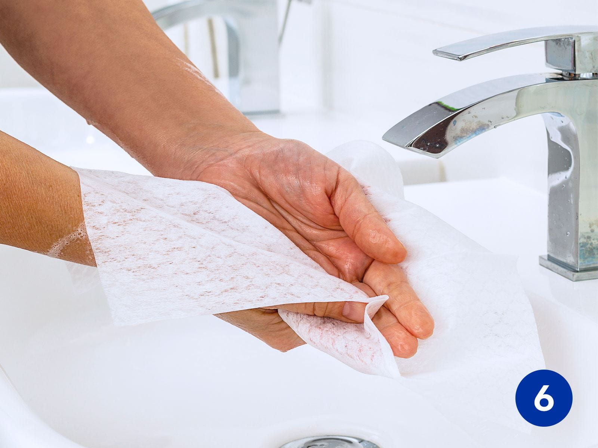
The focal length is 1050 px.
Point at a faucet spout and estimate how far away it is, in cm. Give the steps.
Position in the image: (472, 112)
Edge pixels: (387, 141), (563, 78)
Size in pixels = √((563 - 387)² + (141 - 78)²) = 187 px
True size ≈ 12.0 cm
Distance from the camera = focal length × true size / size in pixels = 1050 × 12.0 / 187 = 67.4 cm
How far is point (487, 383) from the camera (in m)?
0.626
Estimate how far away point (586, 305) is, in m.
0.712
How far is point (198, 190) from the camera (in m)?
0.737
